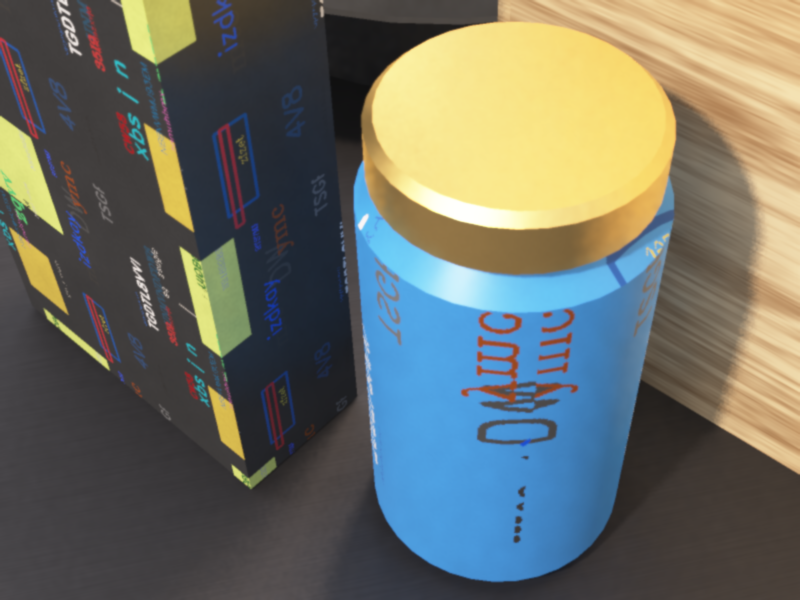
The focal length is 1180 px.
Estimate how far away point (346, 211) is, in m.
0.366
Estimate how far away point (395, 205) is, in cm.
20.2
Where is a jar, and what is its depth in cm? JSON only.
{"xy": [508, 288], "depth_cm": 20.3}
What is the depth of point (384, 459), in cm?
26.6
